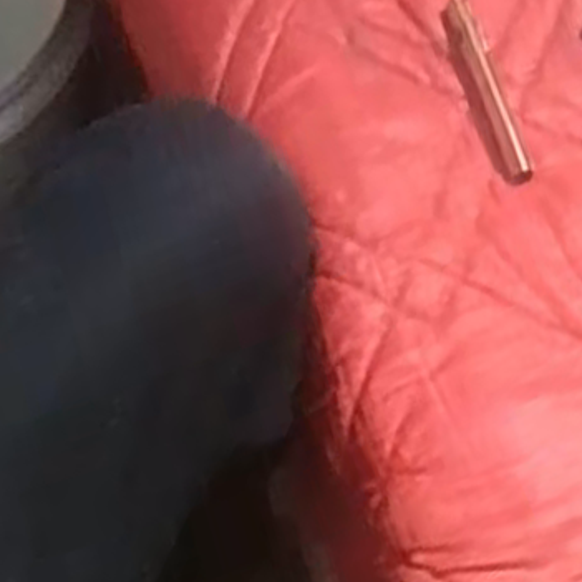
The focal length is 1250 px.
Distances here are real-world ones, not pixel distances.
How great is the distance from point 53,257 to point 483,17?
0.223 meters

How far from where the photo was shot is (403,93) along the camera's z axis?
1.656 feet

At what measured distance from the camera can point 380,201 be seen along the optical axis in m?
0.472

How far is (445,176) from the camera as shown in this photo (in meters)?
0.484

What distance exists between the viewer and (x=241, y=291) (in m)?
0.435

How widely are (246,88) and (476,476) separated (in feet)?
0.593

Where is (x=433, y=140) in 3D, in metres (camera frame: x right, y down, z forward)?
(0.057, -0.060, 0.495)

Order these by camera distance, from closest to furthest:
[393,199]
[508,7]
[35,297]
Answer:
1. [35,297]
2. [393,199]
3. [508,7]

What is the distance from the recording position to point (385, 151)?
1.596 feet

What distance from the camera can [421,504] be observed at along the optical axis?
16.43 inches

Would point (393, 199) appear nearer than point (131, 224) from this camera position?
No

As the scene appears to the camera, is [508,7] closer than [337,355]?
No

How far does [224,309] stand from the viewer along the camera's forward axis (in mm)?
433

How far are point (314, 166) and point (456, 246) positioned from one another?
6.2cm

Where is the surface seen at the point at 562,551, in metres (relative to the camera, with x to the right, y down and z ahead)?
(0.088, 0.083, 0.409)

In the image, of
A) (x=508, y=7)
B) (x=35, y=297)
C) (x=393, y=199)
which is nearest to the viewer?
(x=35, y=297)

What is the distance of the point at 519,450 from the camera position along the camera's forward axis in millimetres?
427

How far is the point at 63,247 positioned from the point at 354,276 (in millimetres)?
106

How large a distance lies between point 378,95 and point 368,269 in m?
0.085

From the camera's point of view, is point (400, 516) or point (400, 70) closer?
point (400, 516)

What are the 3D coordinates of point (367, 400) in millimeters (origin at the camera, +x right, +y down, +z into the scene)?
(26, 37, 436)

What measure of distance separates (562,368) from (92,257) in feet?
0.556

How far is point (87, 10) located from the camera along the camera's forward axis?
69.5 cm
